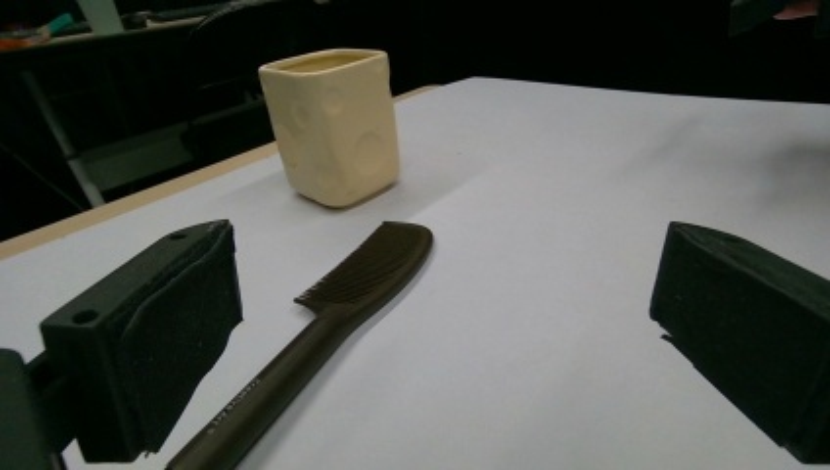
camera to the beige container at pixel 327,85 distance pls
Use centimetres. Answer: Roughly 29.3 centimetres.
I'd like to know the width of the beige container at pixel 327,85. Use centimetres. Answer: The beige container at pixel 327,85: about 9.9 centimetres.
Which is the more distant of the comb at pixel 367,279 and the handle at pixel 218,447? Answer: The comb.
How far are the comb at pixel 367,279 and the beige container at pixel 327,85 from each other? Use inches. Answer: Somewhere around 5.5 inches.
